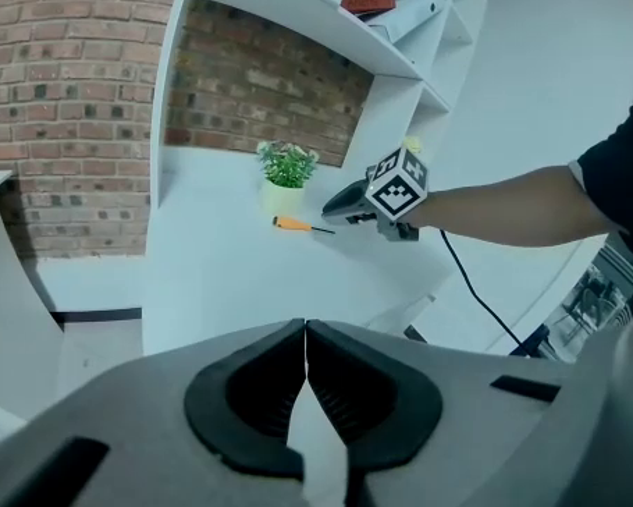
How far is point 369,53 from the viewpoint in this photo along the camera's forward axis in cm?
45.8

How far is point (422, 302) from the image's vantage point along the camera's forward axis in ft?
2.019

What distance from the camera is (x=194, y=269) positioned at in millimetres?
308

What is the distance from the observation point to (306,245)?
1.536 feet

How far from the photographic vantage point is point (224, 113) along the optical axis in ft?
1.805

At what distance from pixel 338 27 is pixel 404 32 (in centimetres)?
19.5

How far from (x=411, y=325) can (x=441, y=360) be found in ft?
4.890

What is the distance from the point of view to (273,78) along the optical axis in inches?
21.50

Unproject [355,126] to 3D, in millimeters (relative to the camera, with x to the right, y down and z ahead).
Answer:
(188, -580, 850)

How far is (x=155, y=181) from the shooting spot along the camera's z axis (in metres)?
0.336

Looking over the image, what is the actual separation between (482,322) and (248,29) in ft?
5.364

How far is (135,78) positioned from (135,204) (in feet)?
1.371

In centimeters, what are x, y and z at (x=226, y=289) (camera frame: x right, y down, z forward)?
(-13.6, 5.7, 30.6)

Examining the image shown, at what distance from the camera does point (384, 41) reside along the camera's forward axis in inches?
14.21

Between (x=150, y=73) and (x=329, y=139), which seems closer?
(x=150, y=73)

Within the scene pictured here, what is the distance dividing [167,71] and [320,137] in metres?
0.664

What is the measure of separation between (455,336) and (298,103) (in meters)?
1.453

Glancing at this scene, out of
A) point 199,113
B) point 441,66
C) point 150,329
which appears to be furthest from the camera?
point 441,66

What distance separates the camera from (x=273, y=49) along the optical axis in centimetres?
47.5

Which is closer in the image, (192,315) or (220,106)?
(192,315)

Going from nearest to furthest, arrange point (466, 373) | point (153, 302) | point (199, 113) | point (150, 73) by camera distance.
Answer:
point (466, 373), point (153, 302), point (150, 73), point (199, 113)

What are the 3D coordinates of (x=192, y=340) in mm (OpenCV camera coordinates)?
(-146, 110, 228)

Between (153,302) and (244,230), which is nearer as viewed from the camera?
(153,302)
